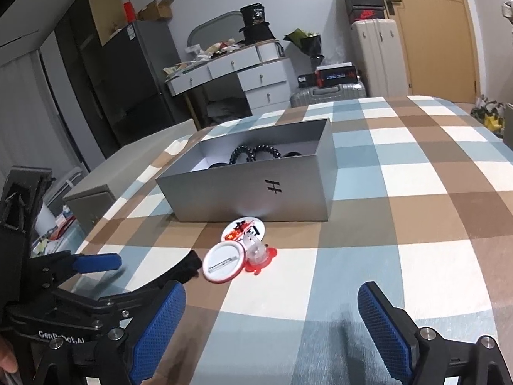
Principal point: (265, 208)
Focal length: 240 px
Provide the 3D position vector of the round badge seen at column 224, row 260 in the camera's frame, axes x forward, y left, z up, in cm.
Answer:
(19.5, 4.1, -3.6)
